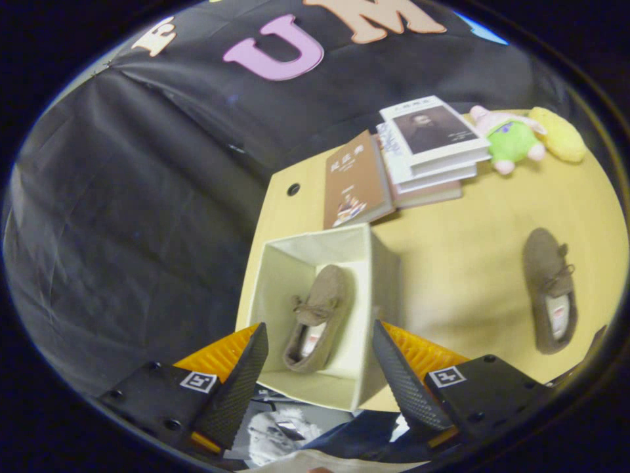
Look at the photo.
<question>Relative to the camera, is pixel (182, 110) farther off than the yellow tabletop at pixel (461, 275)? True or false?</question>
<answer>True.</answer>
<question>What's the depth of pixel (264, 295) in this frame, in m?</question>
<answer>0.333 meters.</answer>
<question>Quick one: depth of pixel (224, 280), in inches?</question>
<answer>30.7 inches.</answer>
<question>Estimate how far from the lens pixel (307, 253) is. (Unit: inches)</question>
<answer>15.2 inches.</answer>
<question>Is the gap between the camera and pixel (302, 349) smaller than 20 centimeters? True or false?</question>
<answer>False.</answer>
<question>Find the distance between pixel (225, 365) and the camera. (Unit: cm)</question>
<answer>7.9 centimeters.</answer>
